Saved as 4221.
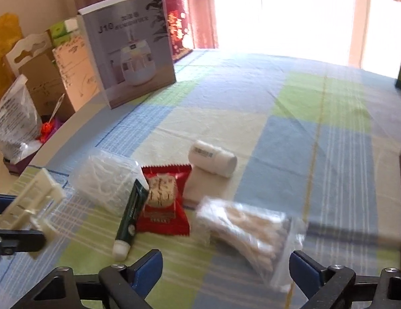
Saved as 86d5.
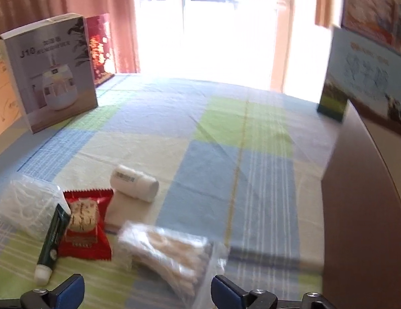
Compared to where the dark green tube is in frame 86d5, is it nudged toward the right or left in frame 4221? right
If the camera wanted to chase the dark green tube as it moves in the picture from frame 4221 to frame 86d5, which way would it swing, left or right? left
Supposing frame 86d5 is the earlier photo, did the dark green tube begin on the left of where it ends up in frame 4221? yes
